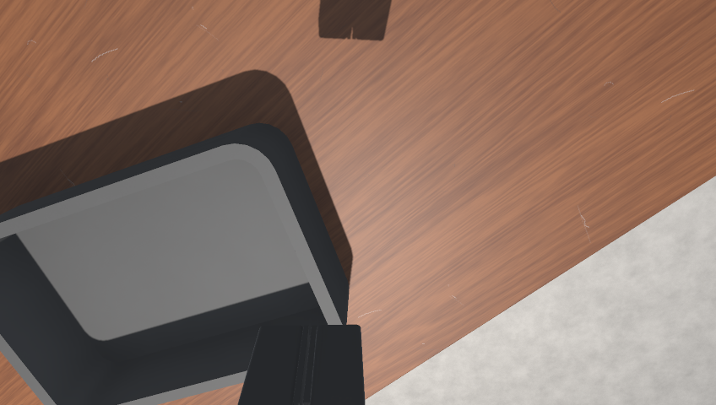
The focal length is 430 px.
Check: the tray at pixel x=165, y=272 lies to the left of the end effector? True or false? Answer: True.
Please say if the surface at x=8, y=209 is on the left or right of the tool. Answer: Left.
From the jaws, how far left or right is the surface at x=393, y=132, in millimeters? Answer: Right 38 millimeters.
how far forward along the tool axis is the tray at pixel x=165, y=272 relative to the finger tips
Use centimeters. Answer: 13.8 centimeters.
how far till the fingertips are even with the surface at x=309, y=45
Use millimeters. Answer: 136 millimeters.
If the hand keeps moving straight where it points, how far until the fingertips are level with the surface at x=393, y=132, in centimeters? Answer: 13.3 centimeters.
